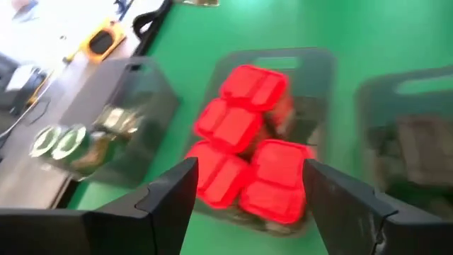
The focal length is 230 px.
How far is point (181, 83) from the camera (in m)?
0.42
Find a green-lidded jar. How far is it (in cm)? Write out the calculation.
Position in the image: (46, 138)
Endpoints: (38, 156), (53, 125)
Span in pixels = √((53 - 38)² + (156 - 125)²) = 34 px
Real span ≈ 4.3 cm
Distance from the camera = focal length · real span / span in pixels = 230 · 4.3 / 34 = 29.1 cm
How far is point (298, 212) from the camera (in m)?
0.17
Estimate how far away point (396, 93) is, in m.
0.27
